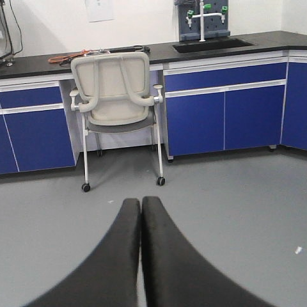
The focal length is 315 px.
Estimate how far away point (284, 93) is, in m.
2.061
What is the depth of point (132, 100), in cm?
179.7
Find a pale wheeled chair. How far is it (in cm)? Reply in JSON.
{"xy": [116, 96], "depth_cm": 179.3}
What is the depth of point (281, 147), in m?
2.254
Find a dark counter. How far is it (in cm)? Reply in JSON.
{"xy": [275, 38], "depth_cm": 218.6}
